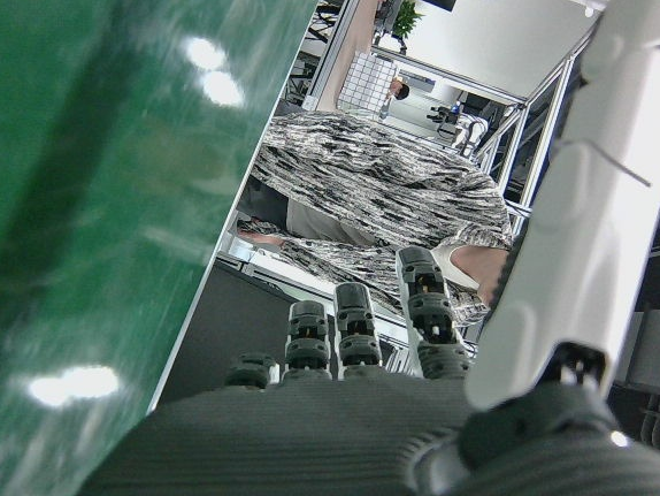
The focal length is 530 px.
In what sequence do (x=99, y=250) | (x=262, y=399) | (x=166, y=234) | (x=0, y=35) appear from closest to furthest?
1. (x=0, y=35)
2. (x=262, y=399)
3. (x=99, y=250)
4. (x=166, y=234)

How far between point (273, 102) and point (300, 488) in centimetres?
24.5

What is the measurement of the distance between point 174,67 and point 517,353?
0.11 meters

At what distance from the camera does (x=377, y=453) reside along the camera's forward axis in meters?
0.08

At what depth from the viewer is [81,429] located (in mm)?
175

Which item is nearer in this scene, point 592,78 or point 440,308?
point 592,78

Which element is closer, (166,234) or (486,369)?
(486,369)

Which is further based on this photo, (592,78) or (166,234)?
(166,234)

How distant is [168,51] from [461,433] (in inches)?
4.14

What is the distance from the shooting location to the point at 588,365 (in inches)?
2.82

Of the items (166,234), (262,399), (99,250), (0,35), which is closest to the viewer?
(0,35)

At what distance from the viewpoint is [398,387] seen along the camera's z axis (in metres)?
0.10

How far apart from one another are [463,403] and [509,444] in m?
0.02

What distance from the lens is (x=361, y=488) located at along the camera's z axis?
74 millimetres

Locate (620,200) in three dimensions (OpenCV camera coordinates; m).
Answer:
(0.039, -0.006, 0.071)

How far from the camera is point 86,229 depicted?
0.12m

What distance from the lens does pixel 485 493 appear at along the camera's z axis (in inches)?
2.65

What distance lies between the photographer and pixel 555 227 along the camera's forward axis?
0.242 feet

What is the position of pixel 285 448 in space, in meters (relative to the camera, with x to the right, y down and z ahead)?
(-0.007, 0.030, 0.081)

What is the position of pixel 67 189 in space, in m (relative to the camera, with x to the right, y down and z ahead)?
(-0.052, -0.012, 0.106)

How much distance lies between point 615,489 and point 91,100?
104mm

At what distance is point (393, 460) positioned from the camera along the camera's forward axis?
0.254 feet

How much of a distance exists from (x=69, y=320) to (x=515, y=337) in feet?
0.35
